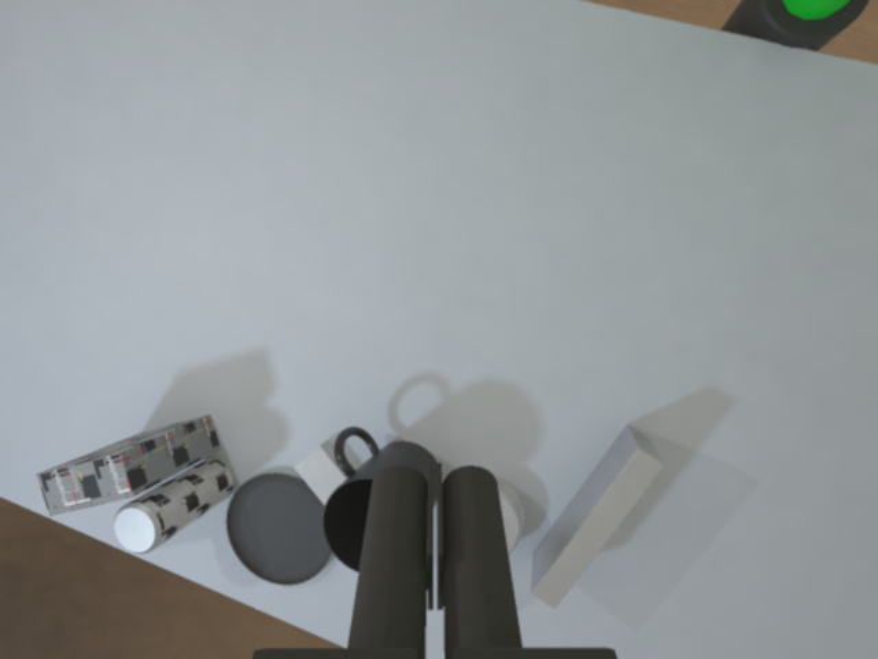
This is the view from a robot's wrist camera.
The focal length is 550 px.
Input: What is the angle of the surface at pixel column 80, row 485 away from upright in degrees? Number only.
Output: 90
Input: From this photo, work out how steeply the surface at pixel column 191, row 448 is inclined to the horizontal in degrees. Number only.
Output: 90
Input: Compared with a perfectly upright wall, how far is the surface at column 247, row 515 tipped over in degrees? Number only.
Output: 89
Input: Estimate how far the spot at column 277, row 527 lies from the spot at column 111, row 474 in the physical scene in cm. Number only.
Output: 20
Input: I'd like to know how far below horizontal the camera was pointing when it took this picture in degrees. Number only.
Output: 77
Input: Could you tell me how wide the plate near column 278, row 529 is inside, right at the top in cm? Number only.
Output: 13
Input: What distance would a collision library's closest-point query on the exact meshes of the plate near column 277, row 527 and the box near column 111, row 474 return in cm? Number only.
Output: 5
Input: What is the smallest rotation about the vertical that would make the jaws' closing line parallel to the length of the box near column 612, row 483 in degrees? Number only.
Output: 58
